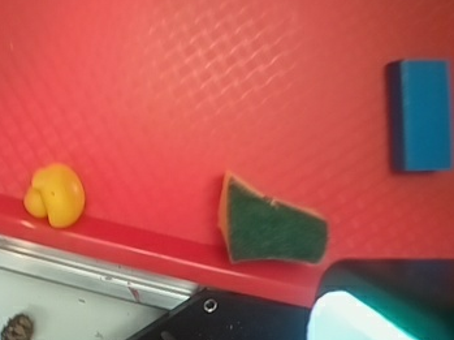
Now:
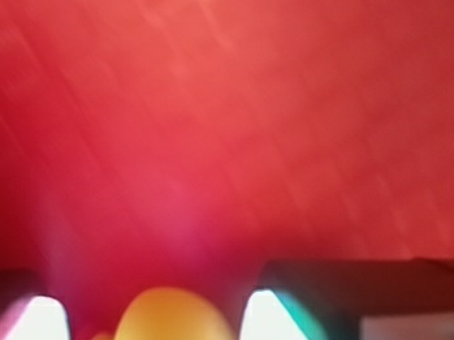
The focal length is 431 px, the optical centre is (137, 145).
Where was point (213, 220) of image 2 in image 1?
[106, 183]
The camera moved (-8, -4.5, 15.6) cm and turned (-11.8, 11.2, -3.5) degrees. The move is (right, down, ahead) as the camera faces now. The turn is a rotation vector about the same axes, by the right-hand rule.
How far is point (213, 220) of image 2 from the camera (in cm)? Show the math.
In image 1: (106, 183)
Lens distortion: small
With the camera's turn undone = (106, 183) rotated by (11.8, -11.2, 3.5) degrees = (19, 89)
Shift in x = 19 - 213 = -194 px
Pixels from centre = 19 - 137 = -118 px
Depth = (focal length × move right - pixels from centre × move ahead) / shift = (431 × (-8) - (-118) × 15.6) / (-194) = (-3448 - (-1840.8)) / (-194) = -1607.2 / (-194) = 8.3 cm
